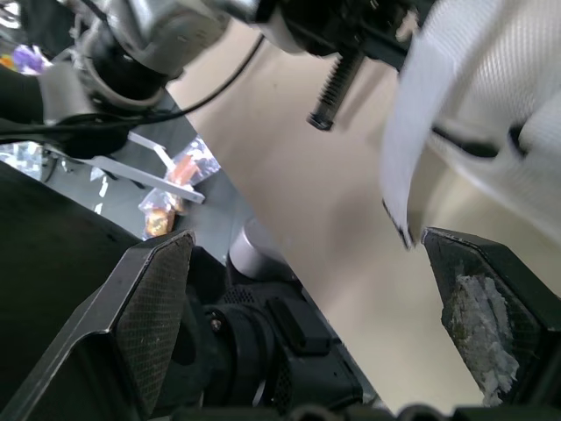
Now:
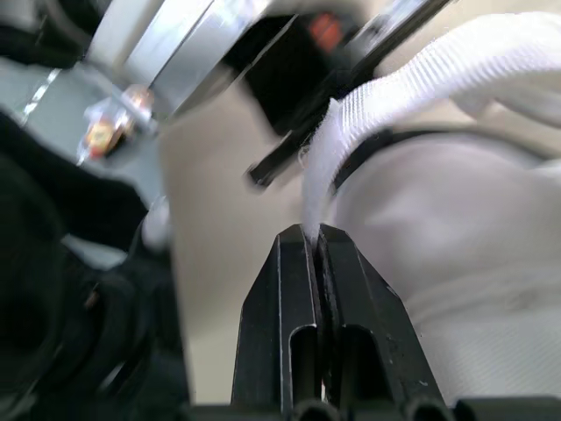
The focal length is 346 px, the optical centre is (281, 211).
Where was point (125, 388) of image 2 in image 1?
[278, 403]
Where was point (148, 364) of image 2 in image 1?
[289, 373]
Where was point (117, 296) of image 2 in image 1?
[236, 319]
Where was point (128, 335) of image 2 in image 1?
[260, 350]
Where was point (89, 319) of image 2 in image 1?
[221, 343]
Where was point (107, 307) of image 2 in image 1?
[231, 329]
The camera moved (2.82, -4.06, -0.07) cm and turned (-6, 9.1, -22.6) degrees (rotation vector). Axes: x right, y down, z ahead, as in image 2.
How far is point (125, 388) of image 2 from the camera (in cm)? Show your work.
Match in image 1: (278, 403)
Lens distortion: small
With the camera's turn undone = (278, 403) rotated by (6, -9.1, 22.6) degrees = (160, 338)
Parallax in y = 338 - 388 = -50 px
Pixels from centre = 338 - 211 = 127 px
Depth = (focal length · move down - pixels from centre · move ahead) / parallax = (346 · (-4.06) - 127 · (-0.07)) / (-50) = (-1404.76 - (-8.89)) / (-50) = -1395.87 / (-50) = 27.9 cm
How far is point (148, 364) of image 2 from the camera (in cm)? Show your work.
Match in image 1: (289, 373)
Lens distortion: small
With the camera's turn undone = (289, 373) rotated by (6, -9.1, 22.6) degrees = (181, 315)
Parallax in y = 315 - 364 = -49 px
Pixels from centre = 315 - 211 = 104 px
Depth = (focal length · move down - pixels from centre · move ahead) / parallax = (346 · (-4.06) - 104 · (-0.07)) / (-49) = (-1404.76 - (-7.28)) / (-49) = -1397.48 / (-49) = 28.5 cm
